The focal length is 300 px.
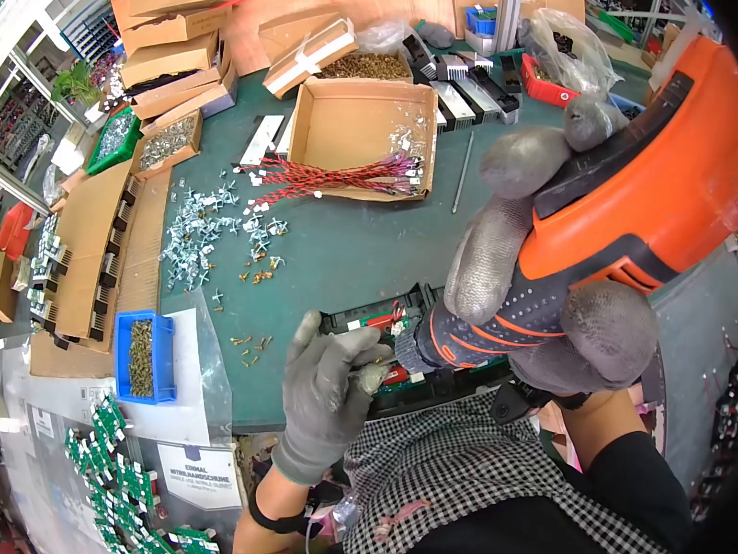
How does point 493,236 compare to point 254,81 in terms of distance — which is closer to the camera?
point 493,236

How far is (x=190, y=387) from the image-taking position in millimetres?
371

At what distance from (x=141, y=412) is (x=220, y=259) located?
316 millimetres

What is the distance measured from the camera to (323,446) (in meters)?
0.21

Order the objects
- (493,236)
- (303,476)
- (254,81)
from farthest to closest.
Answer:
(254,81) > (303,476) > (493,236)

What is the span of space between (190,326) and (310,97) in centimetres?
43.7

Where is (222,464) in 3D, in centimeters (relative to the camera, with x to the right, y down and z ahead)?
(-20.3, 28.0, 32.9)

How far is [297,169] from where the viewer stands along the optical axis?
41.2 centimetres

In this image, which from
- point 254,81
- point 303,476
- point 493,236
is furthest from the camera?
point 254,81

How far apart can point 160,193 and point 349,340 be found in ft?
1.81

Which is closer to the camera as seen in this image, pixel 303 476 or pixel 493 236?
pixel 493 236

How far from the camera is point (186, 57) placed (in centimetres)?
38.6

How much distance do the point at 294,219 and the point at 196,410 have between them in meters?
0.34

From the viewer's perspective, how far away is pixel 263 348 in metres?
0.38

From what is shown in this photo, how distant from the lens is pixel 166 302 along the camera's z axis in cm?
42.0

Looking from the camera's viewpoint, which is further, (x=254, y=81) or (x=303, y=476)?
(x=254, y=81)

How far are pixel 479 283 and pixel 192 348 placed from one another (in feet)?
1.45

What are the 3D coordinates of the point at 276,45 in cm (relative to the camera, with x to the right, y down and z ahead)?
(-20.5, -56.0, 52.3)

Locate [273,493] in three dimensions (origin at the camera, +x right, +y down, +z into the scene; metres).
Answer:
(-0.087, 0.218, 0.225)

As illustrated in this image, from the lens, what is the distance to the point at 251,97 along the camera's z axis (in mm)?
566

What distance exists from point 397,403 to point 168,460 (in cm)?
38.5

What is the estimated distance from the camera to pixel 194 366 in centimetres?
38.2

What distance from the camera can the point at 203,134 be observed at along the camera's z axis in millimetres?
543
